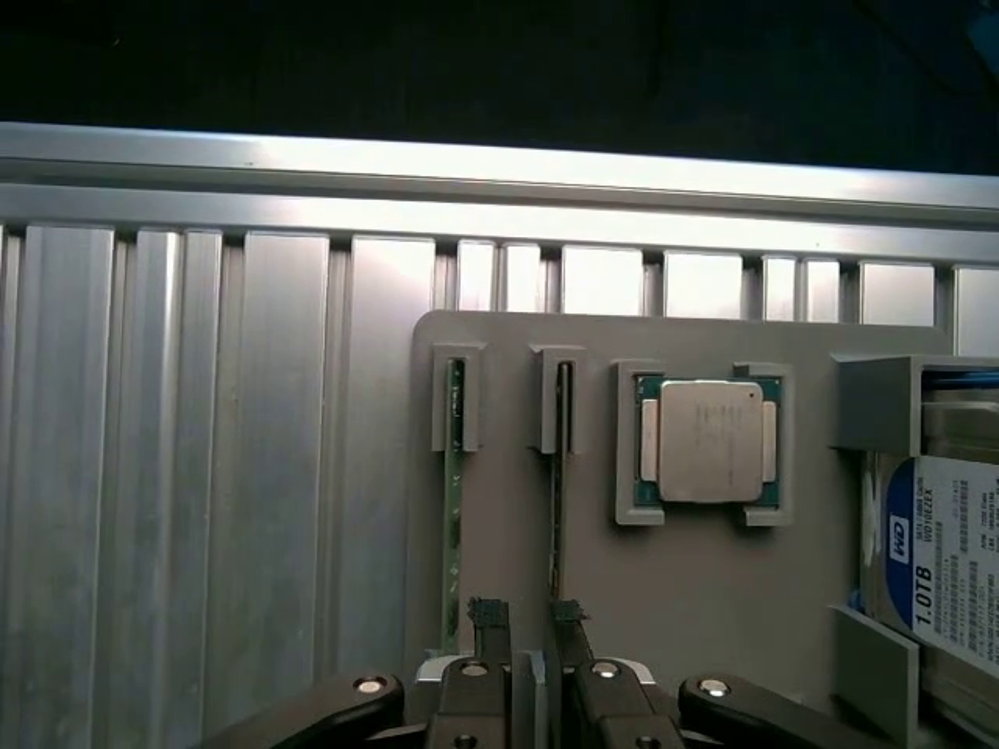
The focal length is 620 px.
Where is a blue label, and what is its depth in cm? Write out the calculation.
Location: (899, 500)
Edges: (897, 609), (899, 467)
Size in the image = √((899 - 897)² + (609 - 467)²) = 142 px
Real size ≈ 4.8 cm
Distance = focal length × real size / size in the image = 620 × 4.8 / 142 = 21.0 cm
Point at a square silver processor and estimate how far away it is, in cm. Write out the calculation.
Location: (709, 420)
Edges: (709, 503), (712, 381)
Size in the image = √((712 - 709)² + (503 - 381)²) = 122 px
Real size ≈ 4.2 cm
Distance = focal length × real size / size in the image = 620 × 4.2 / 122 = 21.3 cm
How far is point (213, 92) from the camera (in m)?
1.049
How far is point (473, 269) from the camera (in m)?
0.234
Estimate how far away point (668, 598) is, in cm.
22.5
